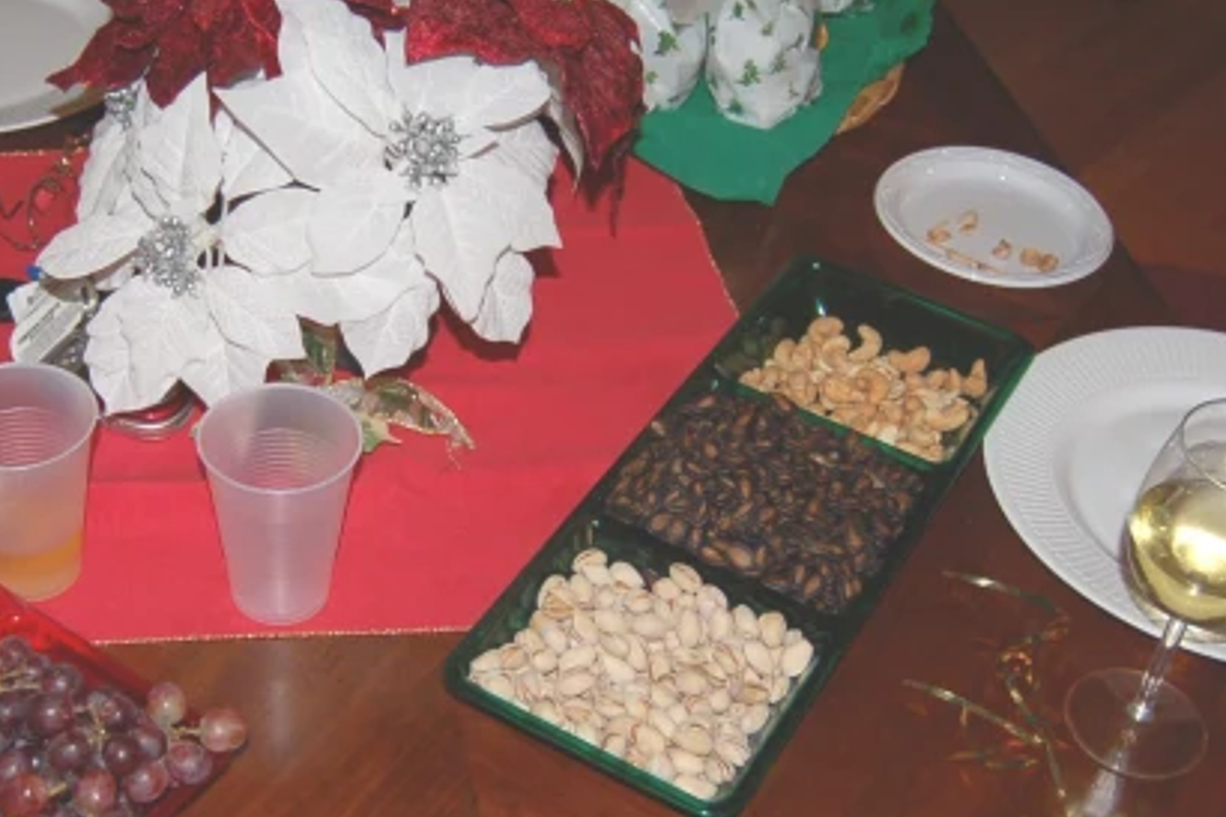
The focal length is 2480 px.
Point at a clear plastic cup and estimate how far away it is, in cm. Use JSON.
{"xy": [279, 495], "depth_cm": 100.4}
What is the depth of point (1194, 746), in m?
1.038
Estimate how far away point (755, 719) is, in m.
1.034
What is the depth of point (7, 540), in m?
1.058
